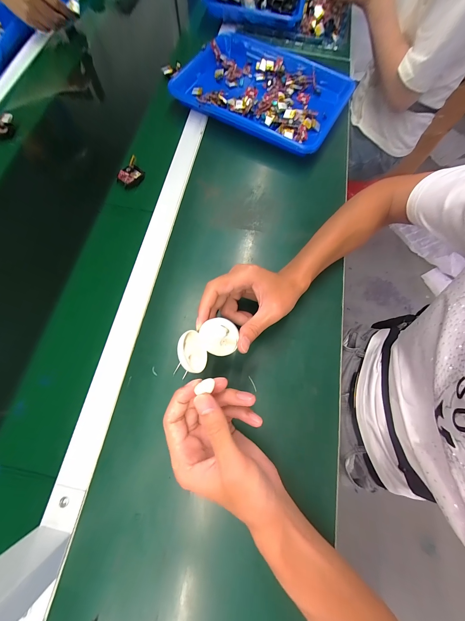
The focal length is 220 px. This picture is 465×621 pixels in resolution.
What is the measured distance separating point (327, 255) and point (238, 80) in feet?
1.538

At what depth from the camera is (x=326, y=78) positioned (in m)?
0.476

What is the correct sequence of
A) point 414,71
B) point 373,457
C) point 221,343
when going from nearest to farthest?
1. point 221,343
2. point 373,457
3. point 414,71

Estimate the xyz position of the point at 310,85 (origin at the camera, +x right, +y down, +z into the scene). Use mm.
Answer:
(166, -479, 477)

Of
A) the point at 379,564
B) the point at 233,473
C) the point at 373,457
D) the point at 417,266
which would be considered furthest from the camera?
the point at 417,266

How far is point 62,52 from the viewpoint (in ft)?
1.926

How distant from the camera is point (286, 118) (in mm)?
451

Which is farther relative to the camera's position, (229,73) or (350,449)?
(229,73)

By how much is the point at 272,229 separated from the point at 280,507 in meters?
0.377

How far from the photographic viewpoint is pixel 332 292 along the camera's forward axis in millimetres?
358

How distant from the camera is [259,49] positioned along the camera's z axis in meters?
0.503

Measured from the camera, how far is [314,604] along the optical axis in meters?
0.194

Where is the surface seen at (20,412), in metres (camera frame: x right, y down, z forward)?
(-0.306, 0.147, 0.323)

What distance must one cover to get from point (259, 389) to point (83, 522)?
0.258 meters

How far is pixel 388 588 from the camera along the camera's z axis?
762 millimetres

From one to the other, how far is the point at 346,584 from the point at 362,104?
103.5cm

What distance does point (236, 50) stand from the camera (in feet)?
1.687

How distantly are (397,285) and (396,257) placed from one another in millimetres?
154

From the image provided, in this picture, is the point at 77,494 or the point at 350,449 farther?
the point at 350,449

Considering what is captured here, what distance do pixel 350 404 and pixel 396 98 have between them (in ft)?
2.948

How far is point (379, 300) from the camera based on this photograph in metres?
1.111

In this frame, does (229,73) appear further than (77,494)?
Yes

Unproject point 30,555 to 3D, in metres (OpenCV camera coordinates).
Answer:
(-0.201, 0.242, 0.222)
